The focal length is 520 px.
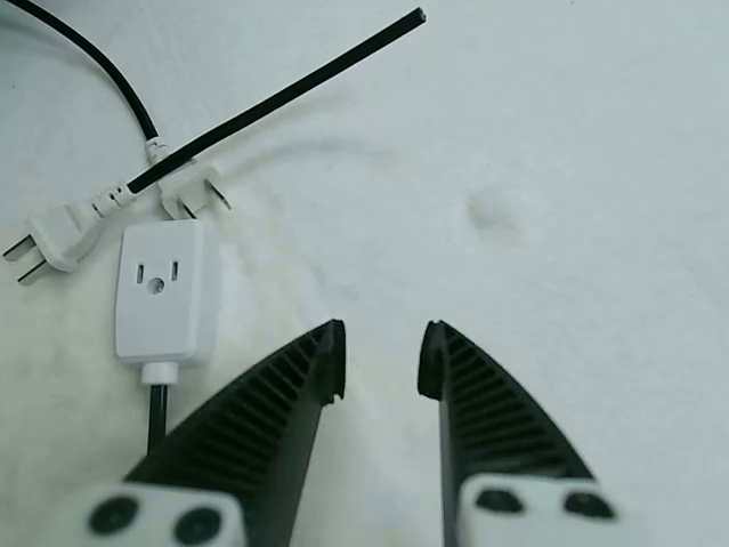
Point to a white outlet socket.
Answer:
(167, 290)

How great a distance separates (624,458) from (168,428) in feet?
0.49

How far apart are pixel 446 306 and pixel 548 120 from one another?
87 mm

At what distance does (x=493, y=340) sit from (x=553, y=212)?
0.178ft

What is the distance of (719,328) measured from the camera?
0.18 metres

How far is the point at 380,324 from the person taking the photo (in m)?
0.18

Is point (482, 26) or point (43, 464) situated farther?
point (482, 26)

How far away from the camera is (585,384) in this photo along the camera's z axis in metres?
0.17

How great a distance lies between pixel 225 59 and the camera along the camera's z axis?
0.23 m

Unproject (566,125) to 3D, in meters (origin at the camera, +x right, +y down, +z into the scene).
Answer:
(0.079, -0.058, 0.204)

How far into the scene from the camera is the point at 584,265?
0.609 feet

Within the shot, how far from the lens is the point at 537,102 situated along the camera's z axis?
0.21m

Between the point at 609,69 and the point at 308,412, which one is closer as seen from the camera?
the point at 308,412

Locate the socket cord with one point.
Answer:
(158, 417)

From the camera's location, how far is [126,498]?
7.7 cm

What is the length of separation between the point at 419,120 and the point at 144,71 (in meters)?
0.12

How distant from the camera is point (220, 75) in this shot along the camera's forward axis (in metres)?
0.22

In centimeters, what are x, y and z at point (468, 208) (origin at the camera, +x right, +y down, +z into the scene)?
(3.9, -2.5, 19.5)
